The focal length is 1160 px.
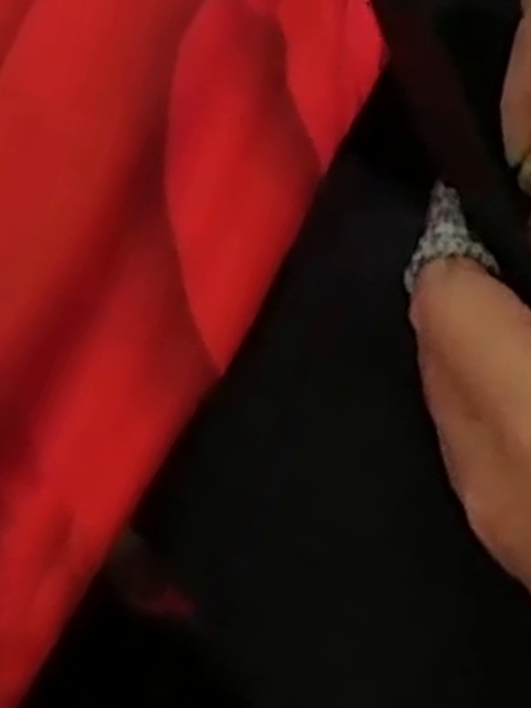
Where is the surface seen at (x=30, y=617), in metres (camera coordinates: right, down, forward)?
(-0.065, 0.073, 0.346)

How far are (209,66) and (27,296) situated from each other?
83 millimetres

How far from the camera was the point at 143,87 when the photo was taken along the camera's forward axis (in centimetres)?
33.6

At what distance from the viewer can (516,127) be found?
25.8 cm

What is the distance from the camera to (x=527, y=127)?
0.257 m

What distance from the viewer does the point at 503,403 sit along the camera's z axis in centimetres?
24.8

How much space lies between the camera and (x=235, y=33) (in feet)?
1.091

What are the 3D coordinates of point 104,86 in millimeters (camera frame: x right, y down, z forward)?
(-47, -77, 334)

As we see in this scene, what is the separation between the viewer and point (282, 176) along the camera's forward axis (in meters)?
0.338

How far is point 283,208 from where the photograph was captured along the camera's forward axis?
339 mm

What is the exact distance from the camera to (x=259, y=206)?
13.36 inches

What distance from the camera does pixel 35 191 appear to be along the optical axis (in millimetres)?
332

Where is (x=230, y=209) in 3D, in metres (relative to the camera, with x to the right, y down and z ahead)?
(-0.010, -0.042, 0.340)
